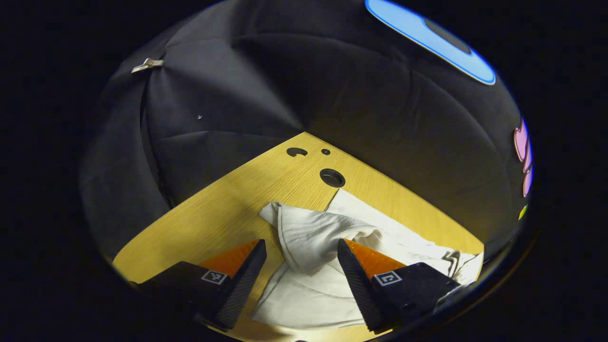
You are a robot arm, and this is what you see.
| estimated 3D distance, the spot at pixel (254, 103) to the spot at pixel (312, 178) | 0.268 metres. |
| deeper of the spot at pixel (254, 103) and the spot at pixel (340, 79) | The spot at pixel (254, 103). |
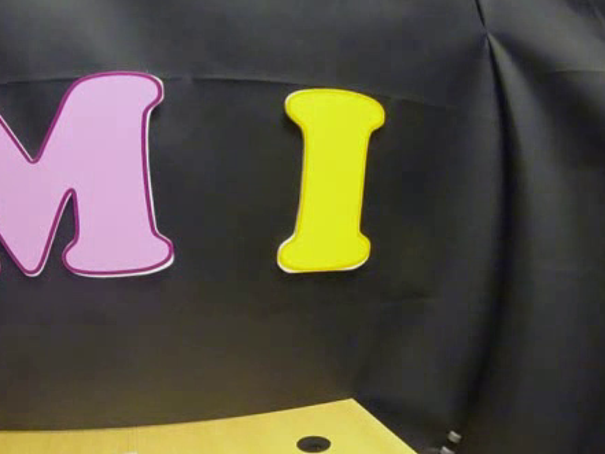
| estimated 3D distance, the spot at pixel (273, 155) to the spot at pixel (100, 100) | 0.242 metres. |
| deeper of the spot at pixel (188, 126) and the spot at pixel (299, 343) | The spot at pixel (299, 343). |
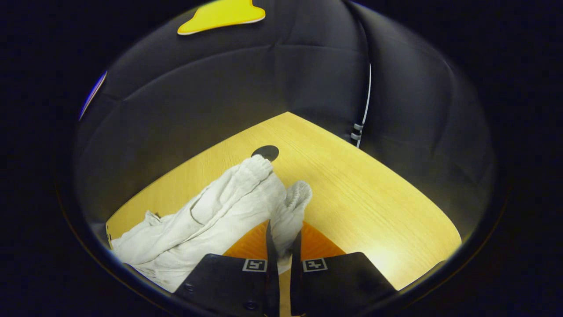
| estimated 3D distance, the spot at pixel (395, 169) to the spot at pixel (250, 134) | 0.483 metres. |
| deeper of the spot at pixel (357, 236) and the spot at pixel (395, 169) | The spot at pixel (395, 169). |
